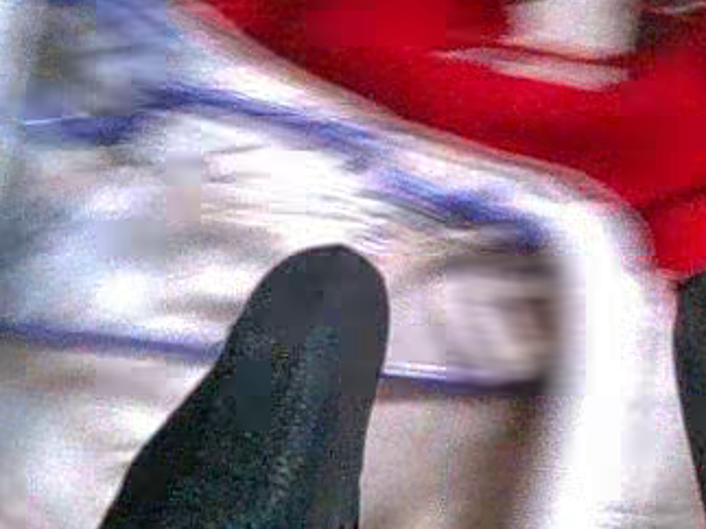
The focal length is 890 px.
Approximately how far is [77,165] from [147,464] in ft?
0.648

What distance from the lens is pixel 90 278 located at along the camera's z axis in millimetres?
266

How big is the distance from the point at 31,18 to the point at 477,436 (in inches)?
5.78

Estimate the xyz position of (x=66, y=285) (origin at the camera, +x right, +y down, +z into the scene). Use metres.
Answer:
(-0.080, 0.006, 0.264)

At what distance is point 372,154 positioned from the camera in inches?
9.07

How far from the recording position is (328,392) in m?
0.074

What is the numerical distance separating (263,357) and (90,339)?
20.0cm

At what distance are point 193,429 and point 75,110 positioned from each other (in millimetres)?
173

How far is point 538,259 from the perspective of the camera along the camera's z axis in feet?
0.716

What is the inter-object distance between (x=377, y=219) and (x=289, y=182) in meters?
0.026

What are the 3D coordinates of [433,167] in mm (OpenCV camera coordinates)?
(21, -25, 228)

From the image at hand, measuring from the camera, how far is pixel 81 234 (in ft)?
0.857

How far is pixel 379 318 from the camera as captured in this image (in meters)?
0.100

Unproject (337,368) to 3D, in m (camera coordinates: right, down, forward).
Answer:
(-0.001, 0.009, 0.079)

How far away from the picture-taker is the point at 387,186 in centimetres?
23.2

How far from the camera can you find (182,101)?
8.70 inches

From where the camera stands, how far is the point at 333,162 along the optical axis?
23.5cm

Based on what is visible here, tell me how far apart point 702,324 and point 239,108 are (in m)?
0.155
